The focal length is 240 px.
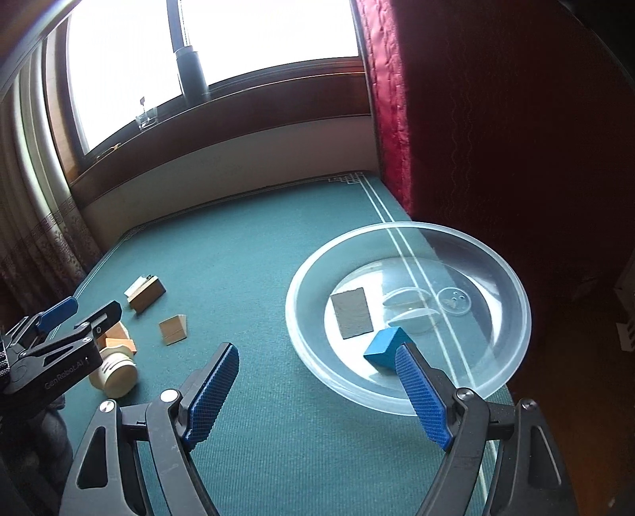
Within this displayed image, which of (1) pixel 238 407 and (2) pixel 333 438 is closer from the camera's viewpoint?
(2) pixel 333 438

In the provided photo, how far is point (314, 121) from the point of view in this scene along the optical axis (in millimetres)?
483

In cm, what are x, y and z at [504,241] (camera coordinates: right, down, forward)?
(35.9, -7.3, 37.0)

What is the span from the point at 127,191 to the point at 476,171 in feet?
2.84

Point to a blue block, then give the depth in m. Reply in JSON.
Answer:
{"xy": [383, 347], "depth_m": 0.180}

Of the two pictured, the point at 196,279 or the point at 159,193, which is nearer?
the point at 196,279

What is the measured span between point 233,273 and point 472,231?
0.39 metres

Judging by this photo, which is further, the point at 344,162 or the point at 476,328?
the point at 344,162

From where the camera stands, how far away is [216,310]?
0.27 m

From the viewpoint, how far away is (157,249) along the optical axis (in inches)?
17.27

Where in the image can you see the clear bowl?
(397, 228)

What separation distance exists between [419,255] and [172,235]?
50.3cm

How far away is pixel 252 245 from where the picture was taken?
0.37m

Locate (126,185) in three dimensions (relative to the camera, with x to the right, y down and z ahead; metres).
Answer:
(-0.581, -0.281, 0.527)

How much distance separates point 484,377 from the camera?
0.476 feet

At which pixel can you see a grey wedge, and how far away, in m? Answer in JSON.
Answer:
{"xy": [352, 314], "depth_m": 0.214}

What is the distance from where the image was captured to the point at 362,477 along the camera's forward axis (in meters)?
0.12

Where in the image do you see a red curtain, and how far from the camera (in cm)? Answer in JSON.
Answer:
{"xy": [496, 119], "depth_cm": 23.2}

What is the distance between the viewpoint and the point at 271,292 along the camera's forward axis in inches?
10.90

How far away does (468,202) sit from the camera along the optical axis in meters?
0.33

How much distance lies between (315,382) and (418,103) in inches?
14.09
